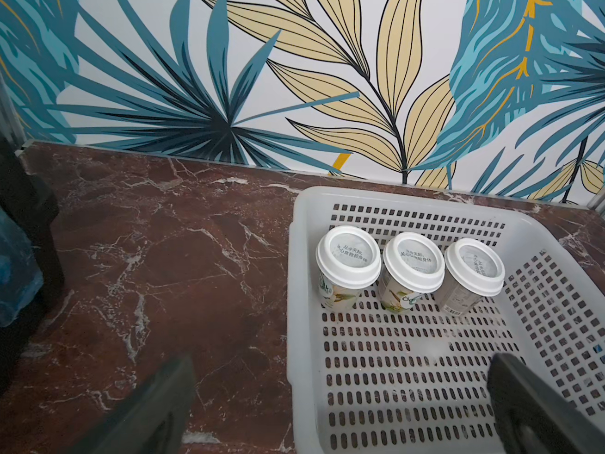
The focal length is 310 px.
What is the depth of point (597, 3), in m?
0.51
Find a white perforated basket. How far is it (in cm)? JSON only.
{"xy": [391, 401], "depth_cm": 31.0}
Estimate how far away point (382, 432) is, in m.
0.29
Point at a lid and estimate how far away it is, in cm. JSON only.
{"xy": [412, 256], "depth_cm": 36.7}
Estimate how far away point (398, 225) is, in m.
0.40
